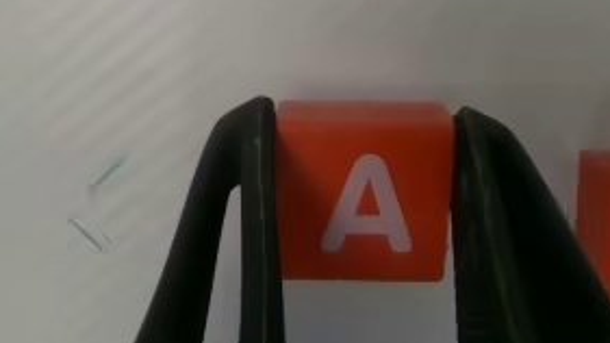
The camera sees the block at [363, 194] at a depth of 122 mm.
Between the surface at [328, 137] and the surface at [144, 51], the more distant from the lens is the surface at [144, 51].
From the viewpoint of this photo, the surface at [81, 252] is 158 mm away.
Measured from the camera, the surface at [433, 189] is 121 mm away.
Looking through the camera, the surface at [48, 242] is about 158 mm away.
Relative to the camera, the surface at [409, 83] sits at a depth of 148 mm.
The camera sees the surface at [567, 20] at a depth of 144 mm.
